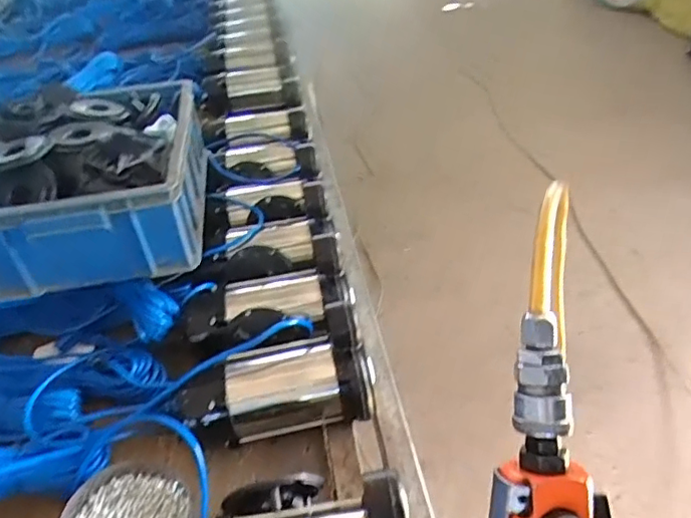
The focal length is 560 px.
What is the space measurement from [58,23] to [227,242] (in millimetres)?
1720

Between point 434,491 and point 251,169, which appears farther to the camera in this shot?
point 434,491

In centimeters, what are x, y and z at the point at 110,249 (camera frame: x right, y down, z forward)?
(-32.9, -1.3, 78.6)

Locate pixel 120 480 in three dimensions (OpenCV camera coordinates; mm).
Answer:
(-266, 261, 661)

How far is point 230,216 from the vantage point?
0.978m

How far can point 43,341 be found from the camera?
884 millimetres

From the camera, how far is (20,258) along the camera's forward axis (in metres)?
0.766

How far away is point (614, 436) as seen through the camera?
1669 millimetres

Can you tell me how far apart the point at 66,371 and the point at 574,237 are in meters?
2.133

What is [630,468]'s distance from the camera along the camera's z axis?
158.3 centimetres

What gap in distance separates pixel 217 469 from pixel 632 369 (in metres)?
1.651

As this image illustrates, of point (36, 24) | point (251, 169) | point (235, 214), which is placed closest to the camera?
point (235, 214)

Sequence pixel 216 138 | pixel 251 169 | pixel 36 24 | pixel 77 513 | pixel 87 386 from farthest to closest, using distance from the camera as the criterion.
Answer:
pixel 36 24
pixel 216 138
pixel 251 169
pixel 87 386
pixel 77 513

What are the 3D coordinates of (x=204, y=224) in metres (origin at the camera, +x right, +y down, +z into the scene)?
(-0.234, -0.057, 0.928)

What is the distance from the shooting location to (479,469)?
1.567 metres

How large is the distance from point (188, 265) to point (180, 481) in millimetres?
301

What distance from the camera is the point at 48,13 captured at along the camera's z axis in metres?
2.153

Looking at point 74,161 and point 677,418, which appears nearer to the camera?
point 74,161

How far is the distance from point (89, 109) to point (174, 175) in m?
0.326

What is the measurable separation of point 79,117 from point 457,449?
126.5 centimetres

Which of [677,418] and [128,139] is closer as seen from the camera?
[128,139]

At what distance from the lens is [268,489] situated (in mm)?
570

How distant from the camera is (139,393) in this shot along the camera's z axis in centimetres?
73.0
